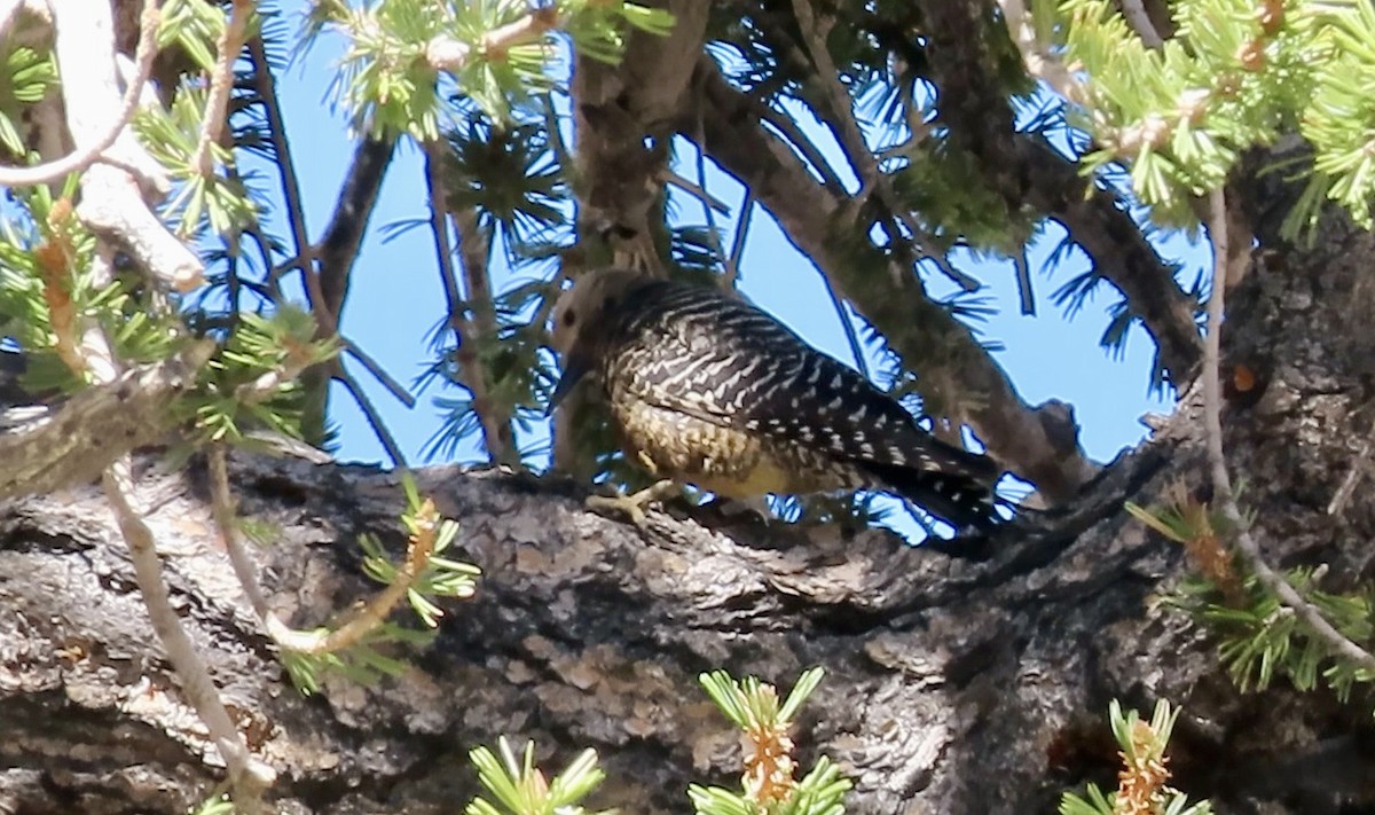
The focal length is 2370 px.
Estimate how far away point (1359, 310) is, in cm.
75.4
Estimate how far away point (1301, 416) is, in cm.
75.2
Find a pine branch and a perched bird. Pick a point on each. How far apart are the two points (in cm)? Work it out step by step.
Pine branch: pixel (885, 295), depth ~ 95.6 cm
Perched bird: pixel (749, 401), depth ~ 95.0 cm
Offset across the image ~ 6.9 cm
Depth offset = 95.6 - 95.0 = 0.6 cm
Total distance = sqrt(offset across the image**2 + depth offset**2) = sqrt(6.9**2 + 0.6**2) = 6.9 cm
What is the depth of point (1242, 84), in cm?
57.7
